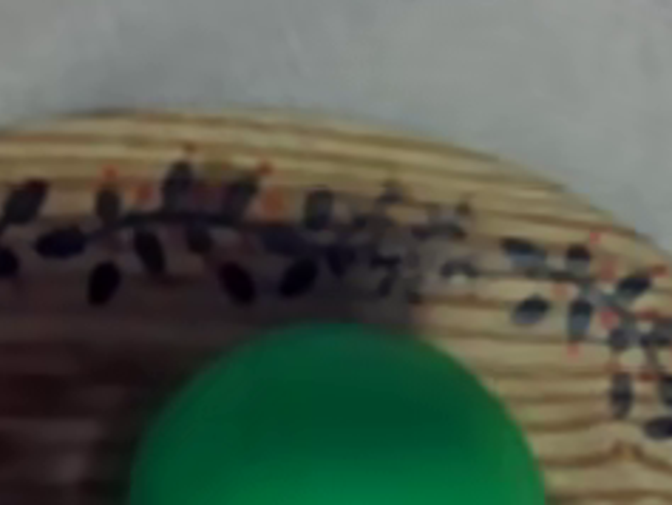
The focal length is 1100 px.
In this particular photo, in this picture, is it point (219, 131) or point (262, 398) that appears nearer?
point (262, 398)

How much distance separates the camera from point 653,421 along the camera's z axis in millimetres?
204

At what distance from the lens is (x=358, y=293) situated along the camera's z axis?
0.653 ft

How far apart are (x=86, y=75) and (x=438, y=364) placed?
97mm

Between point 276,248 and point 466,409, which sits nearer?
point 466,409

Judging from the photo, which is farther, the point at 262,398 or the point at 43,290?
the point at 43,290

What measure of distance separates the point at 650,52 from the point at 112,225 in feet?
0.395

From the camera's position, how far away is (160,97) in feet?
0.685

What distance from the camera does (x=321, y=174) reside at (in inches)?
7.86

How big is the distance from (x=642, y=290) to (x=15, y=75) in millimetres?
128

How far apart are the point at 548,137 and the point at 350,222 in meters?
0.050

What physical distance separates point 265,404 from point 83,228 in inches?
2.49

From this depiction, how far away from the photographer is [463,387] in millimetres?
152

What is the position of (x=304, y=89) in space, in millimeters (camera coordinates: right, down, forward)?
(-6, -32, 214)

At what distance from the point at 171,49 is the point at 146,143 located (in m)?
0.026

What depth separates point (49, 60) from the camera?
0.207m

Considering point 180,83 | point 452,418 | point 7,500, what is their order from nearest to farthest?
point 452,418
point 7,500
point 180,83

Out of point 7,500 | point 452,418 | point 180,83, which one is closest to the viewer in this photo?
point 452,418

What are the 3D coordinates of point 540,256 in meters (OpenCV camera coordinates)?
(0.038, 0.001, 0.204)

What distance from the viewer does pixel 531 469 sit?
0.502 ft

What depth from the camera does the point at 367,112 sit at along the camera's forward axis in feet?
0.707

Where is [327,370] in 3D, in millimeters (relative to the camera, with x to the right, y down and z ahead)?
(-1, 16, 149)

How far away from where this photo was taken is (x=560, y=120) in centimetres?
22.3
